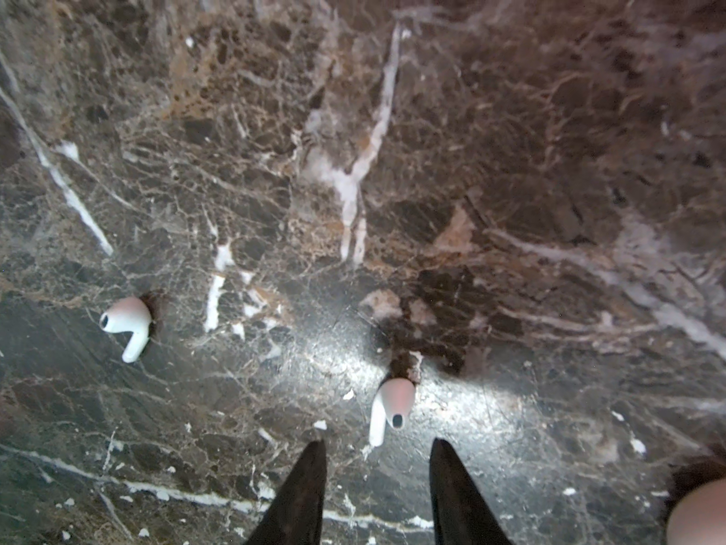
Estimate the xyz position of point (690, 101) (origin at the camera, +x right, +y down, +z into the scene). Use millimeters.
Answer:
(88, -43, 80)

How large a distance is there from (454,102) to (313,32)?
50 mm

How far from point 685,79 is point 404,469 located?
5.96 inches

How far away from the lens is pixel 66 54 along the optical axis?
0.13m

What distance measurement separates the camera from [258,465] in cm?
14.7

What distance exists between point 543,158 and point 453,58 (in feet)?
0.13

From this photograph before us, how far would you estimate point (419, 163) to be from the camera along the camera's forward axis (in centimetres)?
10.1

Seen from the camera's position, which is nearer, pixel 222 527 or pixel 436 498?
pixel 436 498

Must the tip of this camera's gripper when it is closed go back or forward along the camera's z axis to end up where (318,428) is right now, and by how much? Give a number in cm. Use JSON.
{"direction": "forward", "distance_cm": 4.1}

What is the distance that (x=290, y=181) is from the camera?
0.372ft

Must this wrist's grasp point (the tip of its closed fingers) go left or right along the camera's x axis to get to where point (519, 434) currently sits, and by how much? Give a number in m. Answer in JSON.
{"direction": "right", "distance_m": 0.056}

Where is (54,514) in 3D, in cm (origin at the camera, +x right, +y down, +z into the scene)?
(-19.9, 14.6, 20.0)

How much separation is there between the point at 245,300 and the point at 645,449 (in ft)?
0.52

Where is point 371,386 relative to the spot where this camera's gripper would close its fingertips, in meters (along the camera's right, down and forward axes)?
(0.001, -0.010, 0.030)

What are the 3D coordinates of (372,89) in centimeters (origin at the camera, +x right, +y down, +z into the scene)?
(0.3, -5.5, 10.0)

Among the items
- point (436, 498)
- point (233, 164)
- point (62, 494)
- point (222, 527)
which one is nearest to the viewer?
point (436, 498)

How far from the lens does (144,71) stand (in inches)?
4.69

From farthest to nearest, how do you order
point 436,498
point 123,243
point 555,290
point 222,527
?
point 222,527
point 123,243
point 555,290
point 436,498

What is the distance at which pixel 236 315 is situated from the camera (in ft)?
0.43

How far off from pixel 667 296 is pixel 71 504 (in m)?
0.32

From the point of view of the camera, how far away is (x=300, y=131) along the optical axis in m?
0.11

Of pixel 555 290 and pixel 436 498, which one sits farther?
pixel 555 290

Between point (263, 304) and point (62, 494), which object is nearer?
point (263, 304)

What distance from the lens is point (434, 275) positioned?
10.7 cm

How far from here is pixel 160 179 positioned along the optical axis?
127 millimetres

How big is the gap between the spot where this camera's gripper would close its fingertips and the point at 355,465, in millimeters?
48

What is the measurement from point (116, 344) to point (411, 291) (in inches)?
5.79
